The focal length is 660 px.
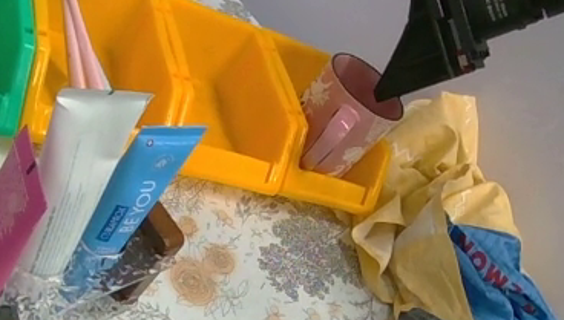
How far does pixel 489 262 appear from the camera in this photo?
686 millimetres

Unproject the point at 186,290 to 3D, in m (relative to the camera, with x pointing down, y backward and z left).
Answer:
(0.101, -0.499, 0.075)

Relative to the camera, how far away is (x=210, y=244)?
0.551 meters

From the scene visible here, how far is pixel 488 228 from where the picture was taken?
718 millimetres

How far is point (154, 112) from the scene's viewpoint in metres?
0.544

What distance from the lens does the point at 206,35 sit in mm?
662

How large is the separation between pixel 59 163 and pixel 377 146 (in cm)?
42.3

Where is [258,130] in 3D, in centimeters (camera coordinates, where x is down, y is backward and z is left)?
(-2.6, -63.2, 2.4)

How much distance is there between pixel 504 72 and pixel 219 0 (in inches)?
13.94

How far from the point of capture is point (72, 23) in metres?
0.538

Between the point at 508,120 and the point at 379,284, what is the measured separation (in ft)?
0.952

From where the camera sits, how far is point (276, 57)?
66.7cm

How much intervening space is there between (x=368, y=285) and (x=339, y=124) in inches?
6.34

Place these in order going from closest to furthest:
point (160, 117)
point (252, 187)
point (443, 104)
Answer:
point (160, 117) < point (252, 187) < point (443, 104)

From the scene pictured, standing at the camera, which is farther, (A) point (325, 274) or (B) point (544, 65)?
(B) point (544, 65)

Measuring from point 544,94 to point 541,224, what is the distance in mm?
151

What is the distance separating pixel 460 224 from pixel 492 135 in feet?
0.496

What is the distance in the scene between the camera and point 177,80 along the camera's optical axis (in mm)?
536

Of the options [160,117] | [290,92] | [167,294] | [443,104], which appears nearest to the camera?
[167,294]

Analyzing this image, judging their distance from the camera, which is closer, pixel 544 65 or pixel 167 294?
pixel 167 294

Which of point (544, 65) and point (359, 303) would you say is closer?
point (359, 303)

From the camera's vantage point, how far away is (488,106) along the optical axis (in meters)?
0.816

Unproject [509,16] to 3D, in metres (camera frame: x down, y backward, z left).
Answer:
(-0.118, -0.587, -0.188)
